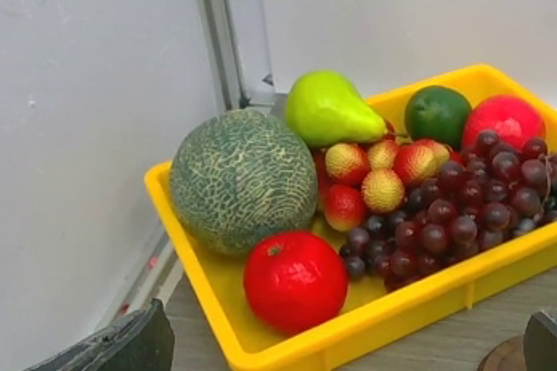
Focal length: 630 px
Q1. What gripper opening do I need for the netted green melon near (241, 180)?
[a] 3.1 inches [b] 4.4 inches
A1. [b] 4.4 inches

